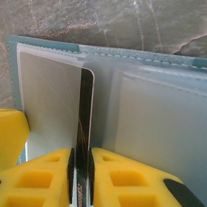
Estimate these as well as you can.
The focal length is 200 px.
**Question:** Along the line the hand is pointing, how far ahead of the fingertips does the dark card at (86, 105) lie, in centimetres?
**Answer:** 1.0 centimetres

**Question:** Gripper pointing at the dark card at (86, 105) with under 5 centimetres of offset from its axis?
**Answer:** Yes

